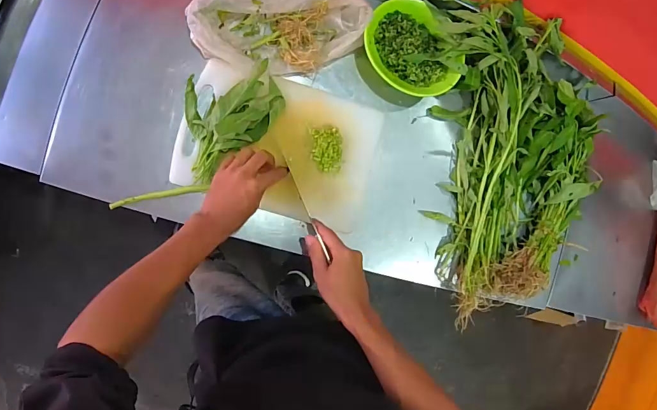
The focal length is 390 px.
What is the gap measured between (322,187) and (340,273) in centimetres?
15.5

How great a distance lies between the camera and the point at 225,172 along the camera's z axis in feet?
1.701

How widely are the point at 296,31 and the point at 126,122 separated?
30.5cm

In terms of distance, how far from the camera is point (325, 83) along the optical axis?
0.610 metres

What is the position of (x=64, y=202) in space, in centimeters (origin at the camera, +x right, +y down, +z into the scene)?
(-88.7, -1.3, 109.7)

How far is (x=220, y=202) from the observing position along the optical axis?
494mm

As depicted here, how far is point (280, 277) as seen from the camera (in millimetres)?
1376

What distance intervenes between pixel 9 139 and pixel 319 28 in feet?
1.888

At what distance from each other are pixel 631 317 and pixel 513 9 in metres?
0.858

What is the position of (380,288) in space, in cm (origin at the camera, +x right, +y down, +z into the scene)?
(20.9, 32.9, 151.5)

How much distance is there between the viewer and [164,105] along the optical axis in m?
0.560

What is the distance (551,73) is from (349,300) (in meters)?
0.652

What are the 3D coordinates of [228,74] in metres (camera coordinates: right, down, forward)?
(-0.155, -0.205, 0.571)

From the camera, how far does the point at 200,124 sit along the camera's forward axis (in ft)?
1.832

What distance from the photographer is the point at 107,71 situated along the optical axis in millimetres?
538

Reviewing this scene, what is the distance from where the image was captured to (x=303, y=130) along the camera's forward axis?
59.5cm

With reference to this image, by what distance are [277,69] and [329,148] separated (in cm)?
14.9

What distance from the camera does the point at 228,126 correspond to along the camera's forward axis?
55.0 centimetres
